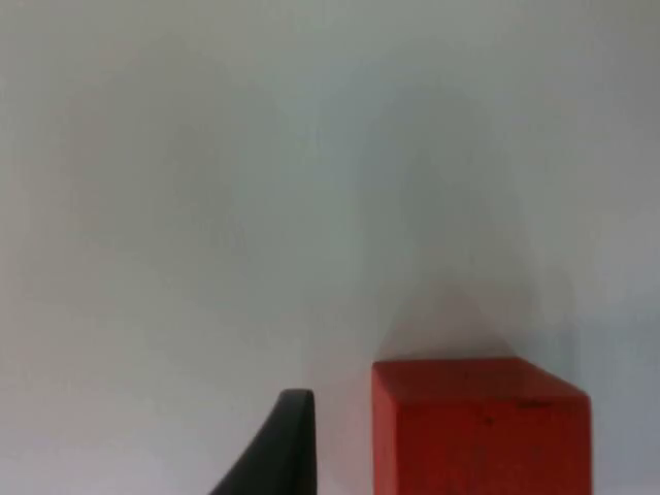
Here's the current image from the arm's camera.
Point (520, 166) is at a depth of 8 in.
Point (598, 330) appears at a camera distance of 8 in.
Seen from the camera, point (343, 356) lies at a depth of 8 in.
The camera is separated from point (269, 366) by 8 in.
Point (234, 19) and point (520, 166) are 4 in apart.
